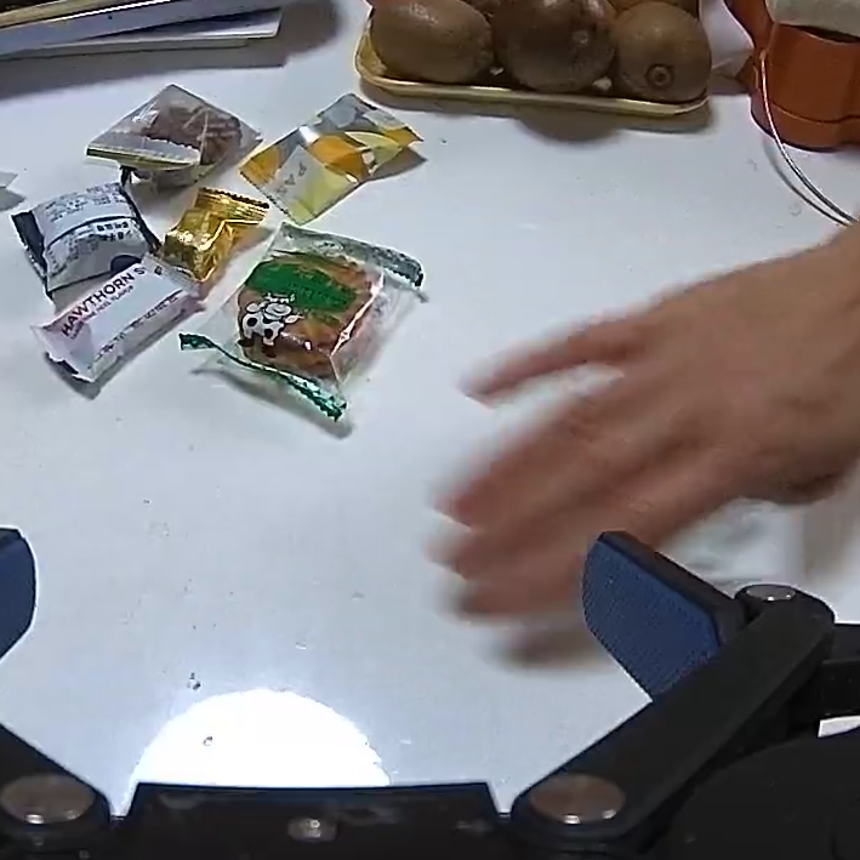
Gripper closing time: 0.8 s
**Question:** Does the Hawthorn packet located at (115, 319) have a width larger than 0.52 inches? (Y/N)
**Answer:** Y

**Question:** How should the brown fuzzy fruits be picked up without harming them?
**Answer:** Grip them gently around the middle so they don't get bruised or squashed.

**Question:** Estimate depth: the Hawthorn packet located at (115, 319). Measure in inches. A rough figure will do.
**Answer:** 14

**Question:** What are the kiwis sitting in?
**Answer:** A shallow yellowish tray

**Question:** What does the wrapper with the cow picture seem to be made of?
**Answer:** Clear printed plastic

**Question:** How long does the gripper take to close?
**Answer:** 0.8 s

